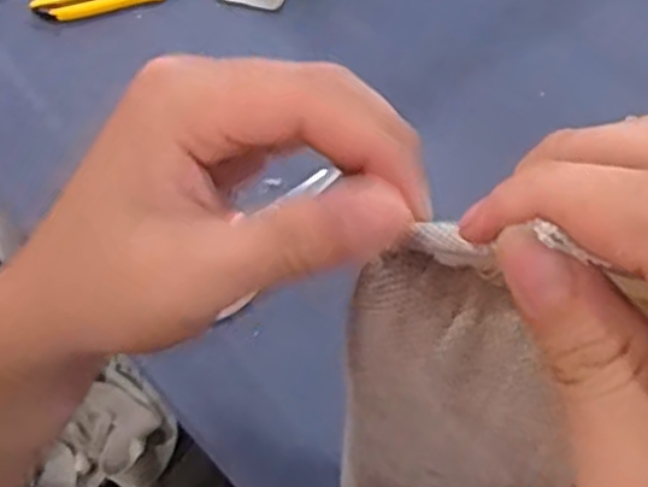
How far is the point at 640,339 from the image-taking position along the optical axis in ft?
0.612

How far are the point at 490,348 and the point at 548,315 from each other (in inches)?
2.43

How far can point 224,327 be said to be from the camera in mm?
668

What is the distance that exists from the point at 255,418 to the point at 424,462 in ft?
1.185

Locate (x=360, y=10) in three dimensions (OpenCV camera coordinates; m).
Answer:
(0.040, -0.256, 0.910)

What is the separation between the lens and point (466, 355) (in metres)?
0.251

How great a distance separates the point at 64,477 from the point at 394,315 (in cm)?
94.5

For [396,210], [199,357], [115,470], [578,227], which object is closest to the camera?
[578,227]

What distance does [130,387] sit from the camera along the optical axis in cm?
111.7

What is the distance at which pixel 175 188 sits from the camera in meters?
0.247

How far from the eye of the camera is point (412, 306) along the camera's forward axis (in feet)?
0.830

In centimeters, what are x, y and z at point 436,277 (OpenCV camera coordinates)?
(3.3, 1.0, 25.4)

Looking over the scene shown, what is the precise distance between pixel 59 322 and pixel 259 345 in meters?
0.389

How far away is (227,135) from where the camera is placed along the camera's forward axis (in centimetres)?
24.8

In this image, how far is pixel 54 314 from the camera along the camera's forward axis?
0.277 metres

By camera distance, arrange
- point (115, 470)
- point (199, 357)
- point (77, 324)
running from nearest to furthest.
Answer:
point (77, 324), point (199, 357), point (115, 470)

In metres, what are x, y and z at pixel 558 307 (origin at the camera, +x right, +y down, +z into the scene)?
(0.051, 0.014, 0.188)

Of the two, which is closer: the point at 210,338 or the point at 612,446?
the point at 612,446

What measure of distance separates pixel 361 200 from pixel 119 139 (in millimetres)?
80

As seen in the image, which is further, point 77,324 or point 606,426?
point 77,324

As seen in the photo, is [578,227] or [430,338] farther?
[430,338]

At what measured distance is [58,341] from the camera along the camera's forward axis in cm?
27.7
